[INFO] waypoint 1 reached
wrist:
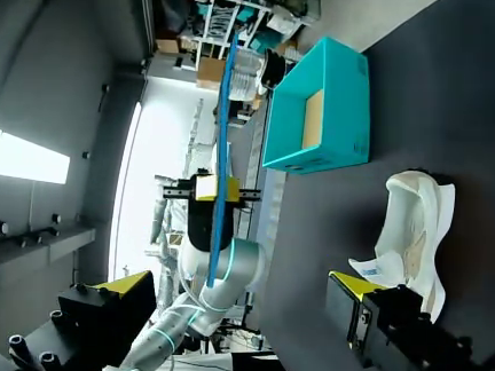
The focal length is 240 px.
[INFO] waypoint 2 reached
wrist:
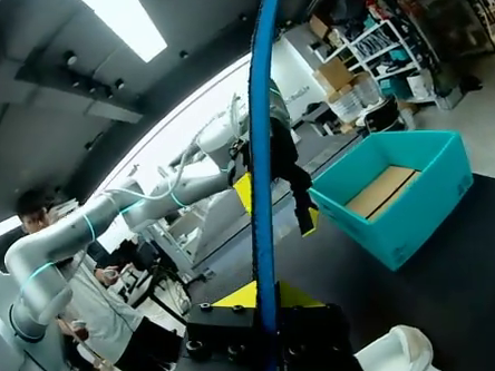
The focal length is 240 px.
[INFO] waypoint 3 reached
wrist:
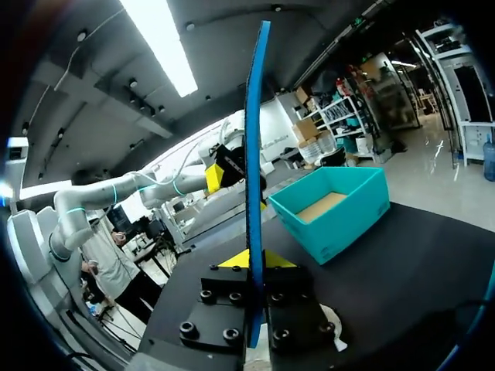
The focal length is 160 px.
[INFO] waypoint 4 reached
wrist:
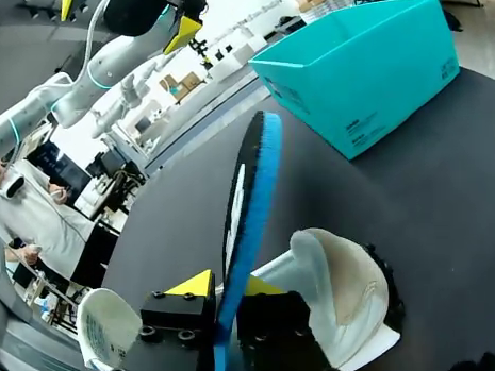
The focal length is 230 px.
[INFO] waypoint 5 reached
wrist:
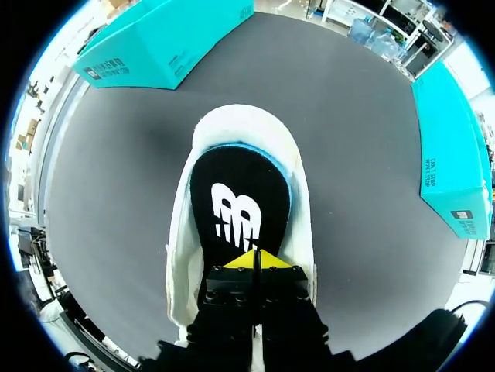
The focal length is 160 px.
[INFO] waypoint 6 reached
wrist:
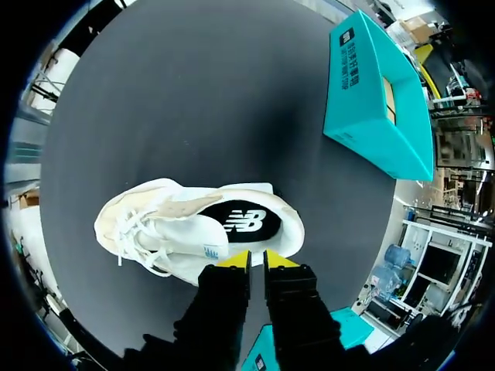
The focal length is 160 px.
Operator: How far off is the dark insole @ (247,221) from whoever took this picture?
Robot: around 0.20 m
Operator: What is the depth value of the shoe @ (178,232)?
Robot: around 0.14 m
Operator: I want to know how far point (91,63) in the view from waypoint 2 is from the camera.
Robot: around 2.39 m
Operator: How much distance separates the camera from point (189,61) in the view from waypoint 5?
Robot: around 0.17 m
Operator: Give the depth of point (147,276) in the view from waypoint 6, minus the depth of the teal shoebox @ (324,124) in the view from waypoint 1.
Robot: -0.26 m
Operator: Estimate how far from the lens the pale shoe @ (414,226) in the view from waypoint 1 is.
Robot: around 0.32 m
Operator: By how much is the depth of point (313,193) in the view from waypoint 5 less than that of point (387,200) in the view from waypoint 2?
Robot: 0.39 m
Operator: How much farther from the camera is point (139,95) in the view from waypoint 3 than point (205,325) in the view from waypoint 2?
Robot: 2.14 m
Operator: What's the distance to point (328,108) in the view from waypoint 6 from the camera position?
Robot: around 0.26 m
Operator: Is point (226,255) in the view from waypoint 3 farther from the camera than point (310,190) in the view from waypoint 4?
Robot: yes
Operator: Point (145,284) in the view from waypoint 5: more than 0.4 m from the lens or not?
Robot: no
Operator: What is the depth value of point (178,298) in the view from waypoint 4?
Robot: around 0.08 m
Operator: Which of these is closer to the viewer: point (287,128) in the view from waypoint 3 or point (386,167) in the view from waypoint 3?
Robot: point (386,167) in the view from waypoint 3
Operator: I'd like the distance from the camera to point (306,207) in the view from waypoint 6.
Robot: around 0.28 m
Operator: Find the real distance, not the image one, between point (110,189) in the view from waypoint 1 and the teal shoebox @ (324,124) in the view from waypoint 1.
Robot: around 4.92 m
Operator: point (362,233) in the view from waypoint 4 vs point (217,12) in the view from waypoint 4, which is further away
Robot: point (217,12) in the view from waypoint 4
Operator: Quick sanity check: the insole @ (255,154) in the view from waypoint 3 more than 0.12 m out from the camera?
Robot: no
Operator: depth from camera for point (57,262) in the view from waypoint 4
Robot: around 0.82 m
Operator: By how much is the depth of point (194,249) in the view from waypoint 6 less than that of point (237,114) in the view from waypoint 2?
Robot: 0.26 m
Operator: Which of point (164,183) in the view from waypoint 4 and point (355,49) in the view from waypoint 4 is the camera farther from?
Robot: point (164,183) in the view from waypoint 4
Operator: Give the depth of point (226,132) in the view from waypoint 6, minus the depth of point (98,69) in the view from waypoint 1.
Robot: -3.36 m
